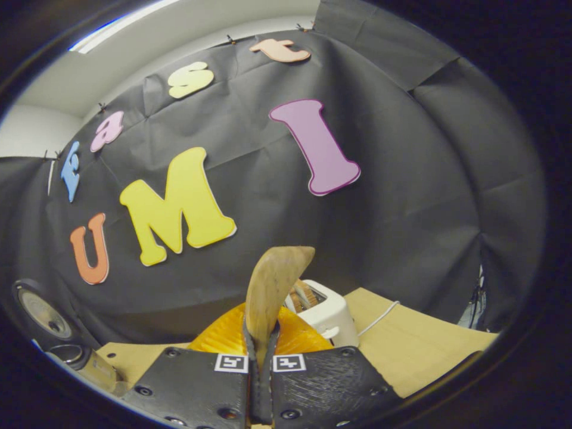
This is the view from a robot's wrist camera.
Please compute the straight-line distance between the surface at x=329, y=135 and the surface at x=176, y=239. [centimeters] around 55.4 cm
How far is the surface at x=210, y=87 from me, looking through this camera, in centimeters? around 52.7 cm
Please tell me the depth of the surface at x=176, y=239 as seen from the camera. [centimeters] around 47.9 cm
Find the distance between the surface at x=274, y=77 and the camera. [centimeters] around 51.2 cm
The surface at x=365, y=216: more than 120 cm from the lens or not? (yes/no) no
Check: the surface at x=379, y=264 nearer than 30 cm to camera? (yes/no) no
